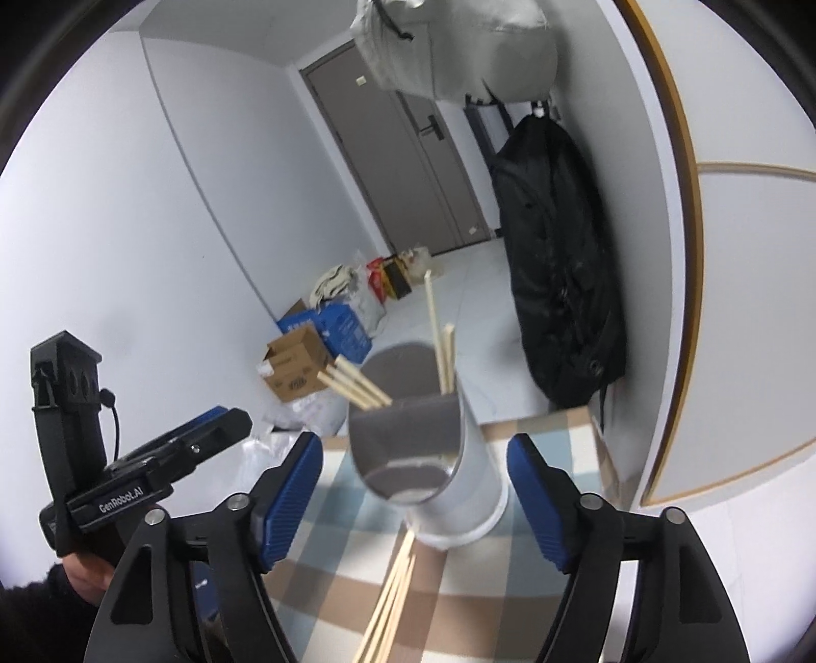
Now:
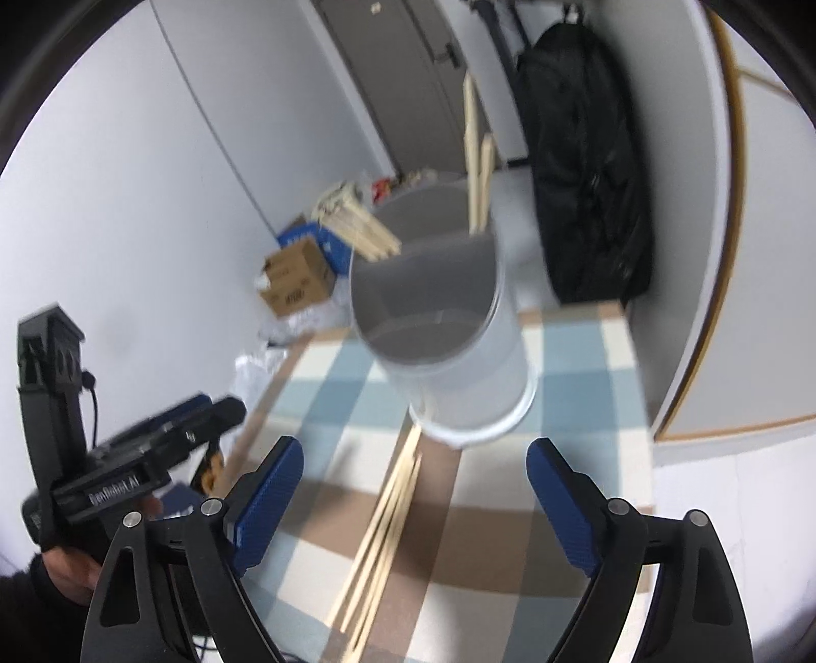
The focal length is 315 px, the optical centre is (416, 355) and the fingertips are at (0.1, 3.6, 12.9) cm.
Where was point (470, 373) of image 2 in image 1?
[449, 501]
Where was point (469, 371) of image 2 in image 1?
[448, 499]
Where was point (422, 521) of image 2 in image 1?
[416, 605]
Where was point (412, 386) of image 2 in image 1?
[401, 514]
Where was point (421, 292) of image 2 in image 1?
[406, 436]
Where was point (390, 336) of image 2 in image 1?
[382, 474]
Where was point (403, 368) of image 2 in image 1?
[392, 505]
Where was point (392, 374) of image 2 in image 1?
[386, 503]
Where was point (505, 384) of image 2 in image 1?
[480, 501]
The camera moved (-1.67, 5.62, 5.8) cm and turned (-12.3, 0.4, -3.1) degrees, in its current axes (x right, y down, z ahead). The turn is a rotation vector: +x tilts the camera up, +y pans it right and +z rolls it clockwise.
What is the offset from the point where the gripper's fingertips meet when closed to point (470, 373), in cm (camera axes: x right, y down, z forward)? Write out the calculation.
In image 1: (449, 501)
Lens distortion: too large to triangulate
Depth by eye: about 19.2 cm
Right of the camera = (x - centre x) * depth / focal length = (470 - 416) * 19.2 / 315 = 3.3 cm
Down from the camera = (y - centre y) * depth / focal length = (373 - 355) * 19.2 / 315 = 1.1 cm
From the fingertips = (right, down, depth) - fingertips = (3.3, 1.1, 19.2) - (0.1, 3.6, 12.9) = (3.2, -2.5, 6.3) cm
Between the fingers? no
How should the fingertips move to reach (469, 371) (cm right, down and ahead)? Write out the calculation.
In image 1: (448, 499)
Lens distortion: too large to triangulate
Depth by eye: about 19.0 cm
Right of the camera = (x - centre x) * depth / focal length = (469 - 416) * 19.0 / 315 = 3.2 cm
Down from the camera = (y - centre y) * depth / focal length = (371 - 355) * 19.0 / 315 = 1.0 cm
From the fingertips = (right, down, depth) - fingertips = (3.2, 1.0, 19.0) - (0.1, 3.6, 12.9) = (3.1, -2.6, 6.1) cm
Between the fingers? no
